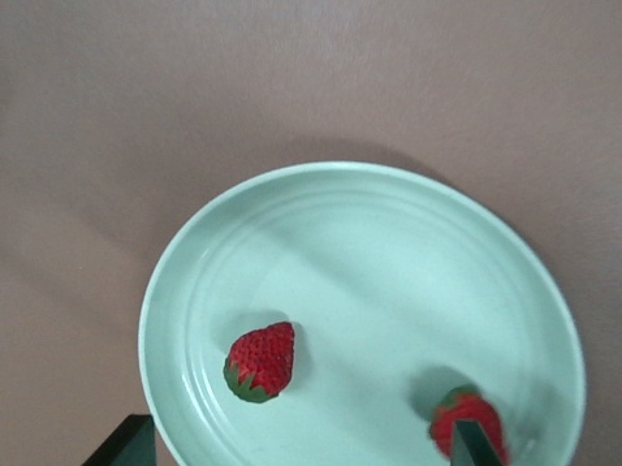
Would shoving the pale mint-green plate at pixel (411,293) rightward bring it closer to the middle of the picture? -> no
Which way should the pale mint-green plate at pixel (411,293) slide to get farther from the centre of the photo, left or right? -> right
